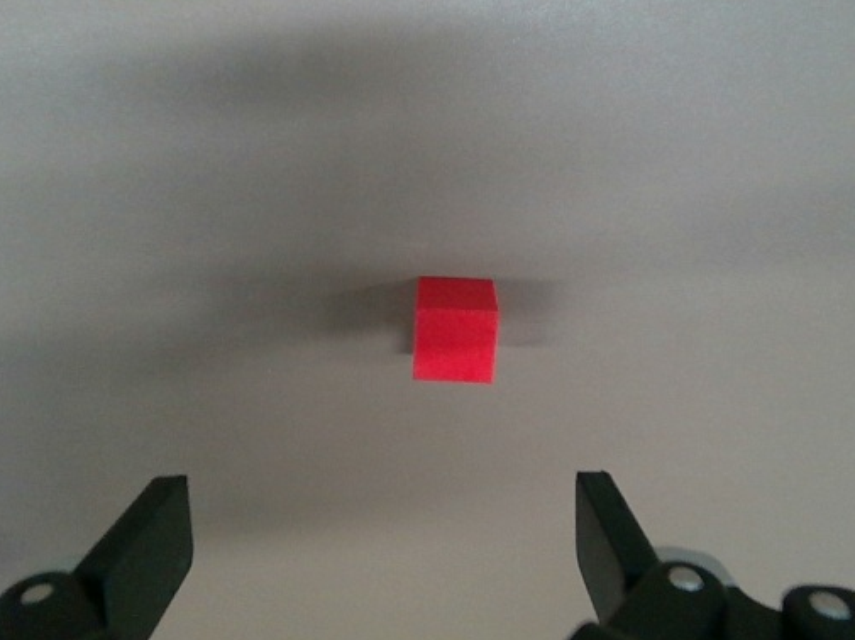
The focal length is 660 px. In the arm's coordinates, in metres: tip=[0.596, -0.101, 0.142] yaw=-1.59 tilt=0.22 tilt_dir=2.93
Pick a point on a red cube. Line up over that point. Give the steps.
Red cube: pixel (454, 308)
Spot straight below the gripper: (413, 269)
Error right in the image ~ 0.019 m
Error up in the image ~ -0.007 m
Image right, in the arm's axes = (cos(yaw), sin(yaw)) = (cos(-1.59), sin(-1.59)) = (-0.019, -1.000)
Image up, in the arm's axes = (-sin(yaw), cos(yaw)) = (1.000, -0.019)
Move = error right * image right + error up * image up = 0.019 * (-0.019, -1.000) + (-0.007) * (1.000, -0.019) = (-0.007, -0.019) m
New position = tip + move = (0.596, -0.101) + (-0.007, -0.019) = (0.589, -0.120) m
Length of the move = sqrt((-0.007)**2 + (-0.019)**2) = 0.02025 m
Lined up before the move (within 0.02 m)? 0.02025 >= 0.02, so no
